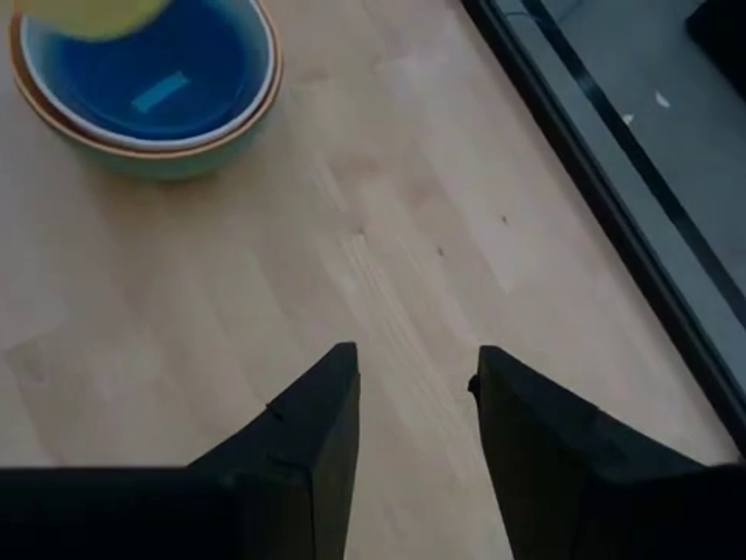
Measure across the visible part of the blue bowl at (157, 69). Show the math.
Physical span ≈ 15.1 cm
Edge pixels: (41, 90), (272, 63)
Span in the image = sqrt((272 - 41)^2 + (90 - 63)^2) = 233 px
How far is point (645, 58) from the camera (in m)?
1.657
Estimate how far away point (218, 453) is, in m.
0.063
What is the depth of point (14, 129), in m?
0.375
